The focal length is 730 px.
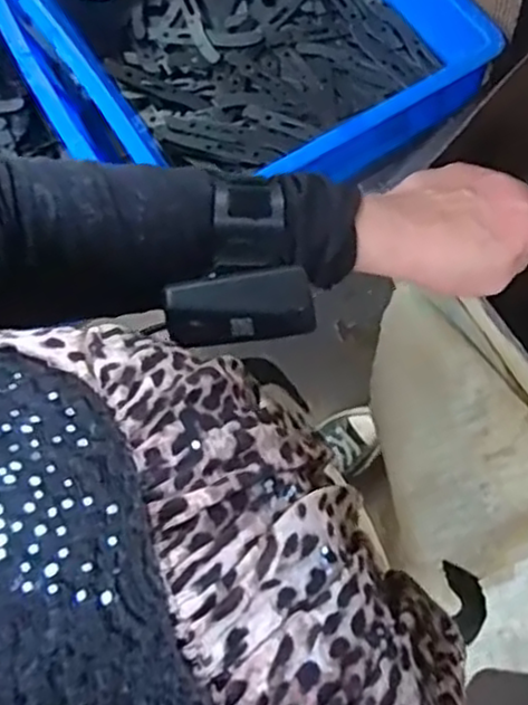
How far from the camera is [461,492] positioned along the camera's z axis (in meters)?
0.570

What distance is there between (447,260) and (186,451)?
20.9cm

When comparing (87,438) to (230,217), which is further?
(230,217)

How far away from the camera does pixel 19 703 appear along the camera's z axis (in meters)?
0.199

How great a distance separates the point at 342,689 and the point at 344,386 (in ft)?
3.418

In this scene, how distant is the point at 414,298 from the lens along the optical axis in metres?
0.544

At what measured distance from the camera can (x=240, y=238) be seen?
372 mm

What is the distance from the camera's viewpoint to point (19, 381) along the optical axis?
0.248m

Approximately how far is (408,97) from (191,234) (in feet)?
0.843

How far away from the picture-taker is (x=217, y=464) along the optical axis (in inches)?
9.79

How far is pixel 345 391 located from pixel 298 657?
3.423ft

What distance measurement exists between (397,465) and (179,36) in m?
0.451

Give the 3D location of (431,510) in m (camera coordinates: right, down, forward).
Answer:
(0.133, 0.116, 0.587)

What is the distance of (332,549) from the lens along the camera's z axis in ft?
0.849

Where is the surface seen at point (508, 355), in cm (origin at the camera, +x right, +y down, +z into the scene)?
(17.7, 0.1, 51.6)

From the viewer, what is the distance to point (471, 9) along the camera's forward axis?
1.741 feet

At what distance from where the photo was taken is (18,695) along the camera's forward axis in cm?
20.0

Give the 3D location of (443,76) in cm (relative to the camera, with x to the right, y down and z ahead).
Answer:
(14.0, -21.7, 52.9)
